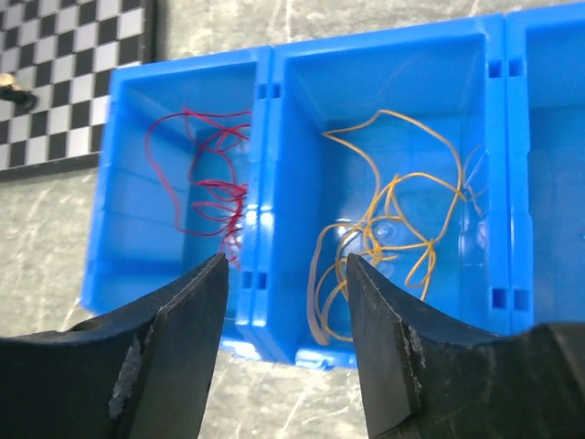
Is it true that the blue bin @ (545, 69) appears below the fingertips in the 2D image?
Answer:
no
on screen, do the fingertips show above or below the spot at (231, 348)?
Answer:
above
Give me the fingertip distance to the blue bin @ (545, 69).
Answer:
23.5 cm
